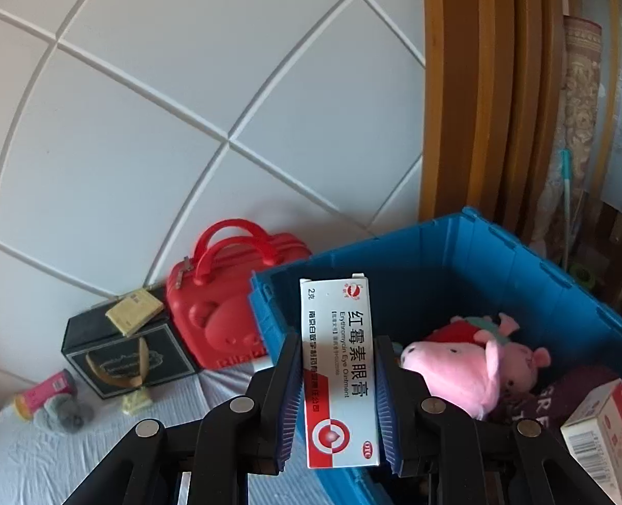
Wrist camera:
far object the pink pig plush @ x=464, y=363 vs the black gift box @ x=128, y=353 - The black gift box
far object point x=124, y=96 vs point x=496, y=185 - Point x=496, y=185
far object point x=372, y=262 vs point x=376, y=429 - Point x=372, y=262
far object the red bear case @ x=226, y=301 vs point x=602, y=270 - Point x=602, y=270
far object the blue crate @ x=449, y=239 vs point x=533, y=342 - The blue crate @ x=449, y=239
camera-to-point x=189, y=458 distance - 0.07 m
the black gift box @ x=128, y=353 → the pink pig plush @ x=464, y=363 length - 0.62 m
